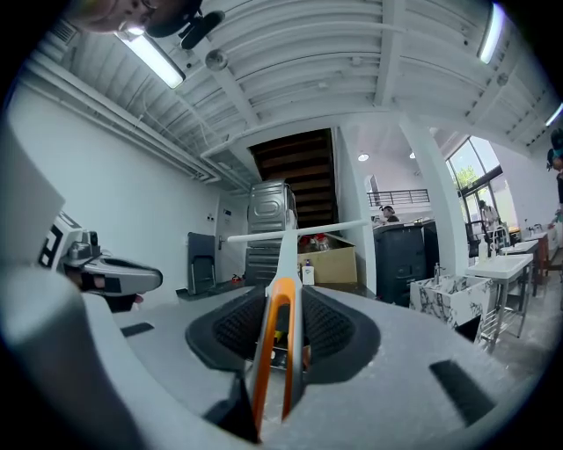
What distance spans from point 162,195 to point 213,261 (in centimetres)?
156.4

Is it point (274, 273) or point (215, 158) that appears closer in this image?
point (274, 273)

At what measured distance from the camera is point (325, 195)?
251.1 centimetres

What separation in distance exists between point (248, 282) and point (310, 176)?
6.386 feet

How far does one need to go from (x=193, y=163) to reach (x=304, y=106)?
2083 millimetres

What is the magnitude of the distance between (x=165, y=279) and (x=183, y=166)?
205.3 centimetres

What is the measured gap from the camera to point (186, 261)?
2051 millimetres

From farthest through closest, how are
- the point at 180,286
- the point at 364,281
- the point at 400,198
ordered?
the point at 400,198
the point at 180,286
the point at 364,281

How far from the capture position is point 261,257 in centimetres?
146.7

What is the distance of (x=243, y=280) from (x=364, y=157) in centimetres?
691.9

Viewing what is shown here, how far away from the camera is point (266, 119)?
152.2cm

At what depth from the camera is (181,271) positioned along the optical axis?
192.1 cm

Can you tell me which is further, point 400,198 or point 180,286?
point 400,198

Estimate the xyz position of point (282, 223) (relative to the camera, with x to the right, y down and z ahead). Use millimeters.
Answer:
(-5, 28, 1477)

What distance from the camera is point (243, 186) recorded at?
297.3 centimetres

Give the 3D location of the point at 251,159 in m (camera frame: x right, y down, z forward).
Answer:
(-0.562, -1.082, 2.160)

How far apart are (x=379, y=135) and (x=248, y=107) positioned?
495.7 centimetres

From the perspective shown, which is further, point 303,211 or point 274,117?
point 303,211

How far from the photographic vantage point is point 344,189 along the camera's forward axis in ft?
6.26

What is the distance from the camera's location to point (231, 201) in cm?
351.8

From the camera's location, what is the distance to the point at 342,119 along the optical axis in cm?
134.5

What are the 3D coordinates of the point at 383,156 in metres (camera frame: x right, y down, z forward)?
(4.496, -2.903, 4.782)

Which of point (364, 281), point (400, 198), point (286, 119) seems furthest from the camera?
point (400, 198)
